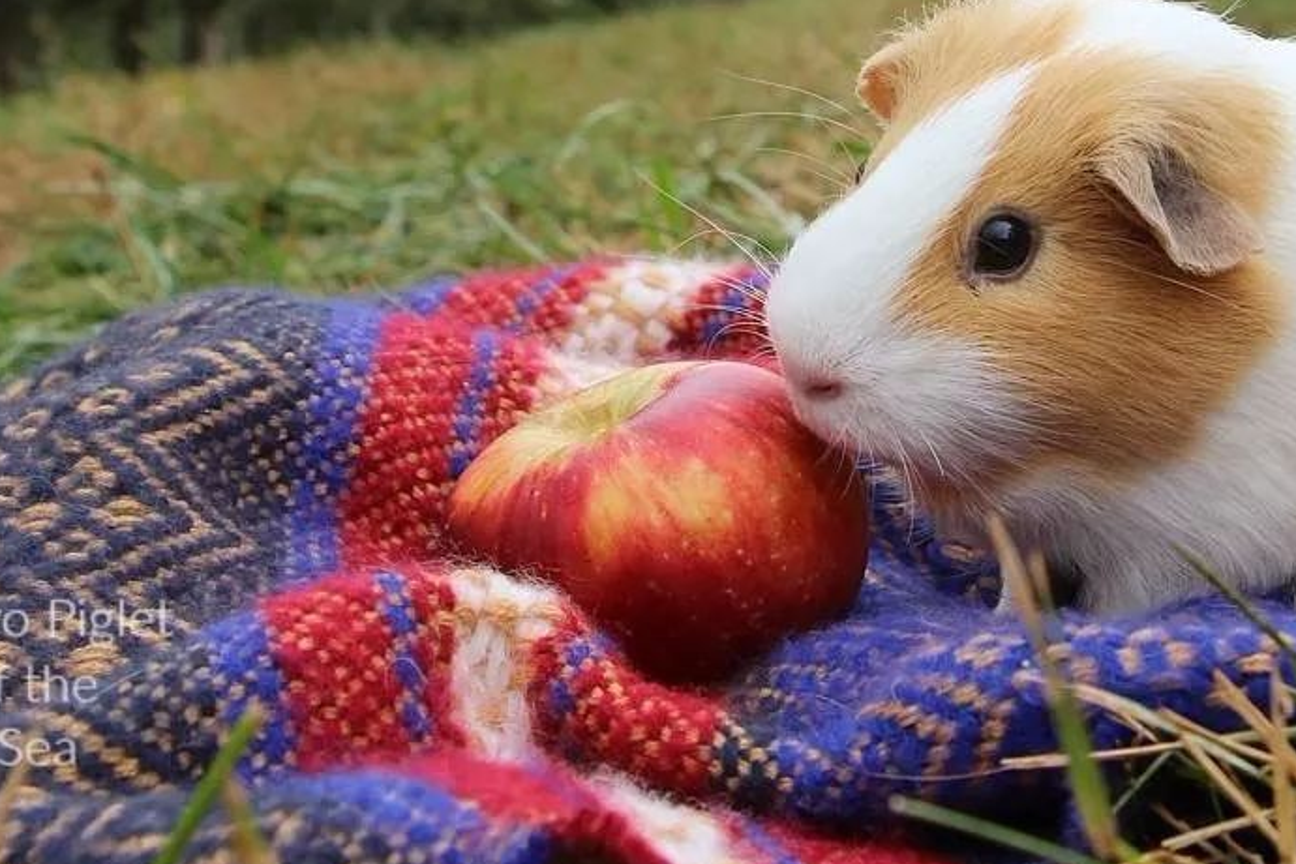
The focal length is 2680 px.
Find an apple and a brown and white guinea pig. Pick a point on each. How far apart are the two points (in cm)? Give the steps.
Apple: pixel (674, 514), depth: about 47.8 cm
Brown and white guinea pig: pixel (1295, 283), depth: about 49.3 cm
Gap across the image: about 12.0 cm
Depth gap = 49.3 - 47.8 = 1.5 cm
Distance = sqrt(gap across the image^2 + depth gap^2) = sqrt(12.0^2 + 1.5^2) = 12.1 cm
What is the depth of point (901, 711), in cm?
43.7
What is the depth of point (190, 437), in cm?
52.5
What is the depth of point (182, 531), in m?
0.513
